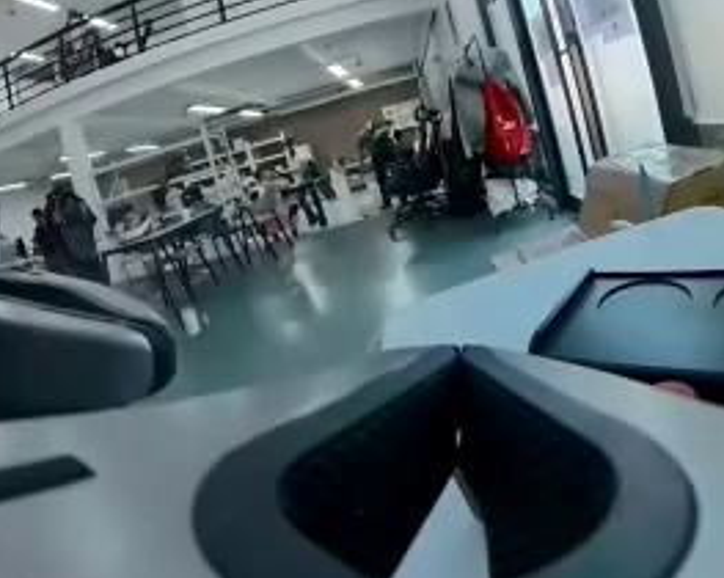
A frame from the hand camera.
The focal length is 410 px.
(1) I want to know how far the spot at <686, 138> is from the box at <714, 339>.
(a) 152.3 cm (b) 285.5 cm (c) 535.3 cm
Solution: (a)
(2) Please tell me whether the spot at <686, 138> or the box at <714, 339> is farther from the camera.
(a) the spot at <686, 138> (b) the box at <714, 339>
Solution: (a)
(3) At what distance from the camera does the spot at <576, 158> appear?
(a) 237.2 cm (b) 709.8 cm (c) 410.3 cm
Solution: (a)
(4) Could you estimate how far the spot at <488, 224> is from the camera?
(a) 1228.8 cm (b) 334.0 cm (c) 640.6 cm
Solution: (b)
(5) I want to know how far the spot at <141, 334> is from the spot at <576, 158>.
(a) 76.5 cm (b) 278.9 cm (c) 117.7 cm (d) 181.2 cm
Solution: (b)
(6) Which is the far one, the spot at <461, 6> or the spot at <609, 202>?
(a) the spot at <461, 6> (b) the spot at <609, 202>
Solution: (a)
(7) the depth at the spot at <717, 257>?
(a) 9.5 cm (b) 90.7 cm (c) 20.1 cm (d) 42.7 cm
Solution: (d)
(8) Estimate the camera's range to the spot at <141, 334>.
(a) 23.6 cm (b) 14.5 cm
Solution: (b)
